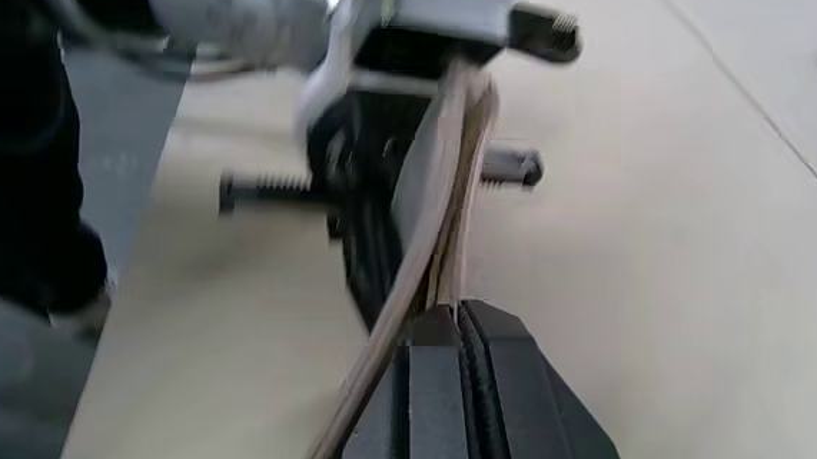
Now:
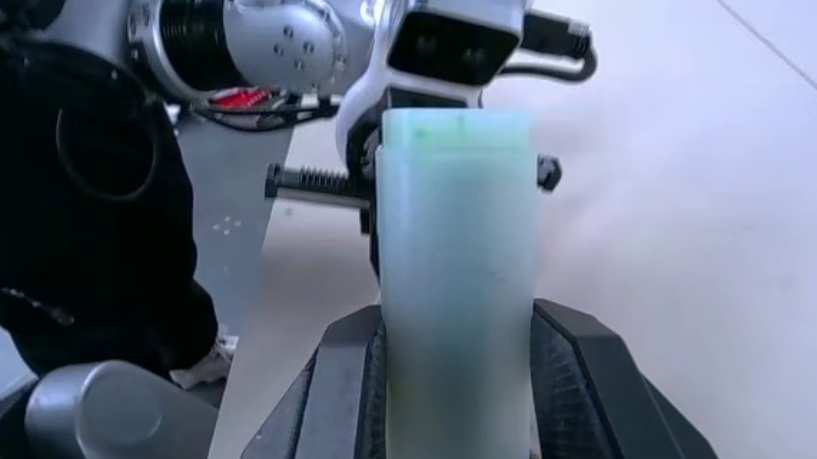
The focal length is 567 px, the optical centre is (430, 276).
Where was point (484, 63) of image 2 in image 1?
moved
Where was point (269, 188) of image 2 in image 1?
moved
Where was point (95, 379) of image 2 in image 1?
out of view
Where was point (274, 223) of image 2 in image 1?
[174, 154]
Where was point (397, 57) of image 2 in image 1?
moved
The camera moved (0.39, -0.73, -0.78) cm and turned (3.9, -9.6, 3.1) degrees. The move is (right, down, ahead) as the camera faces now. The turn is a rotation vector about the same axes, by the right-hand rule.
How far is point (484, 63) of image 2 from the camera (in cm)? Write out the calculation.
Match in image 1: it moved, so can't triangulate
Estimated depth ≈ 20.3 cm
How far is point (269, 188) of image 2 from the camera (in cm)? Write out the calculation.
Match in image 1: it moved, so can't triangulate
Estimated depth ≈ 23.9 cm
